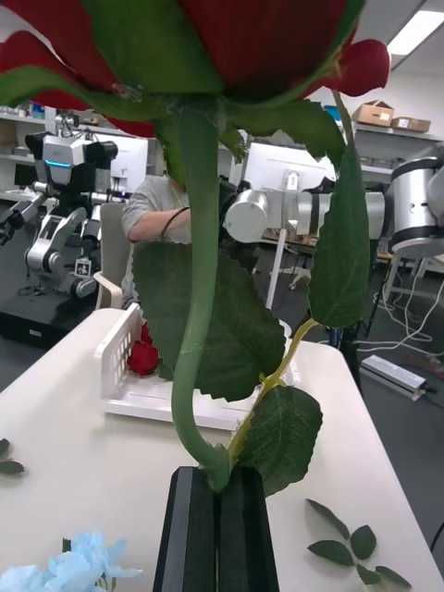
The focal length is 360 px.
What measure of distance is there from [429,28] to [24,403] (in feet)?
15.894

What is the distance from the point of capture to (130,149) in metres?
2.910

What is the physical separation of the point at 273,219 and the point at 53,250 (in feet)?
5.902

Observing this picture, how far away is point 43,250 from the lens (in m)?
2.054

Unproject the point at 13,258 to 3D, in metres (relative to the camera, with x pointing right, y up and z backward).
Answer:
(-2.098, 0.385, -3.663)

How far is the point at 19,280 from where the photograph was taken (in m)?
3.154

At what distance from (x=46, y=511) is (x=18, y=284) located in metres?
3.037

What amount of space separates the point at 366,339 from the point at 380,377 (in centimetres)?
72.0

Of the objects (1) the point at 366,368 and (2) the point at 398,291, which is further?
(2) the point at 398,291

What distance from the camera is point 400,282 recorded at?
14.219 ft

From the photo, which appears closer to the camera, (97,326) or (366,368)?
(97,326)

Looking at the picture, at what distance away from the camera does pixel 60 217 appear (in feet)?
7.081

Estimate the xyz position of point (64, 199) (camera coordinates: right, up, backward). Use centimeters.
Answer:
(-95.0, 59.4, -220.6)

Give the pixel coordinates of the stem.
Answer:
[197, 323]

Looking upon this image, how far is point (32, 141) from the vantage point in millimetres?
2140

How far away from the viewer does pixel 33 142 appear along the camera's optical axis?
7.022 feet

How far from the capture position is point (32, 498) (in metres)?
0.484

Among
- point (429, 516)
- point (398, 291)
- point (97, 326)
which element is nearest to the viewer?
point (97, 326)
